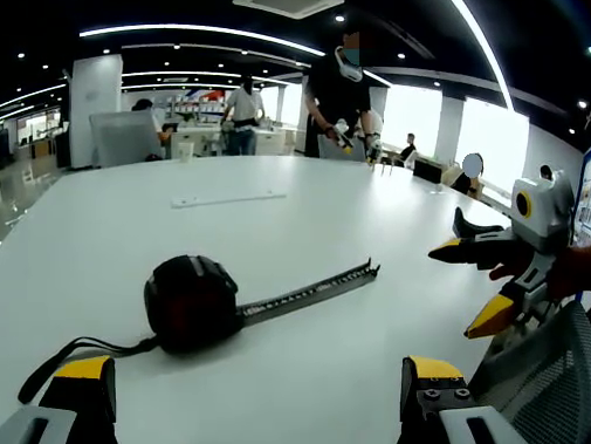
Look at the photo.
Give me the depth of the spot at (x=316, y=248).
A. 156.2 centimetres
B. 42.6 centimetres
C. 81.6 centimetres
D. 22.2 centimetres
B.
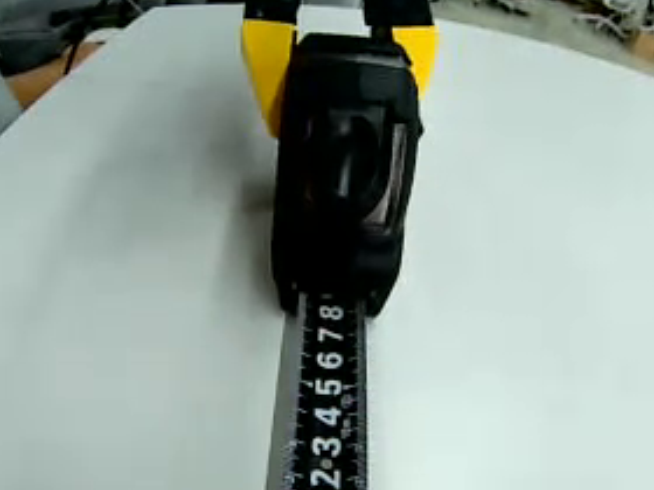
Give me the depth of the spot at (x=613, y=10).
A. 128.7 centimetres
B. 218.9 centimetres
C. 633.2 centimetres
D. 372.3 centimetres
D.
